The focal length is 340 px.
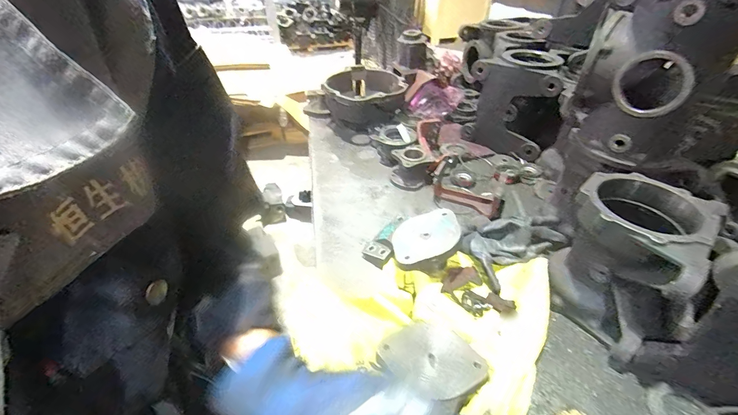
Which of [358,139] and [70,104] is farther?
[358,139]

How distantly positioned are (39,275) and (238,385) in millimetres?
145

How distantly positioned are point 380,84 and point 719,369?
1135 millimetres

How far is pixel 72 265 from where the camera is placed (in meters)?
0.165

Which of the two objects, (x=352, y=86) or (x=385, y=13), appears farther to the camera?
(x=385, y=13)

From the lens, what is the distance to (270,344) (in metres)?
0.269

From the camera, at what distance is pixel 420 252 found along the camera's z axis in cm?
63.0

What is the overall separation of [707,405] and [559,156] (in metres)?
0.619

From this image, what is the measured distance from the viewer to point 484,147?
3.540ft

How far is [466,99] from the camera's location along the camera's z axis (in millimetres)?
1315

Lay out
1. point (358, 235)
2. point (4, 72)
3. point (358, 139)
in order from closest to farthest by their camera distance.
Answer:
point (4, 72) → point (358, 235) → point (358, 139)

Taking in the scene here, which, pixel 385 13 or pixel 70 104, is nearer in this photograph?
pixel 70 104

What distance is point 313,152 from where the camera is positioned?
105.6cm

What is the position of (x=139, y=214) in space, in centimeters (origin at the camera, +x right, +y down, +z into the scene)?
(-12.9, 0.4, 19.0)

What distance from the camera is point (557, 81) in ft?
2.866

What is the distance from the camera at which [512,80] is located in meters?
0.943

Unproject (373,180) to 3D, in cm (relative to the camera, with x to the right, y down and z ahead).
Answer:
(1.2, -7.7, 96.3)

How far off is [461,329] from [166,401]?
0.435 metres

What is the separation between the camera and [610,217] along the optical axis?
1.612 ft

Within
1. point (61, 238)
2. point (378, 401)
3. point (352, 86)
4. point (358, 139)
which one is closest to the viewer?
point (61, 238)

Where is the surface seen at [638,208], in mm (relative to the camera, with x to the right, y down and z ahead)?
(458, 2, 577)

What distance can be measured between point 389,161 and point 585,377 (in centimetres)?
70.0

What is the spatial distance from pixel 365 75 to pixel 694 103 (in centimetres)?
94.8
